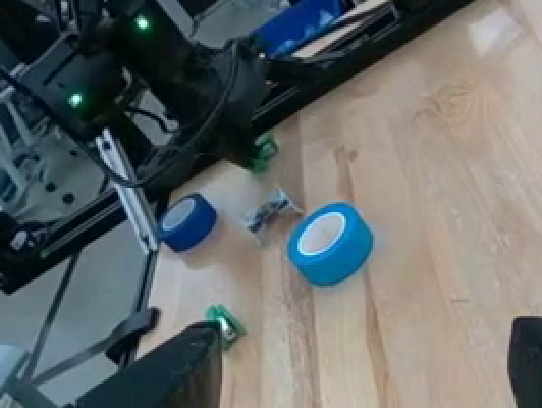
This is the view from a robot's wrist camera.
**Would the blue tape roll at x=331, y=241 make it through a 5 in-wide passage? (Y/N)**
Y

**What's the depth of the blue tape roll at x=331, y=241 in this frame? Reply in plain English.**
In camera coordinates, the blue tape roll at x=331, y=241 has a depth of 47.8 cm.

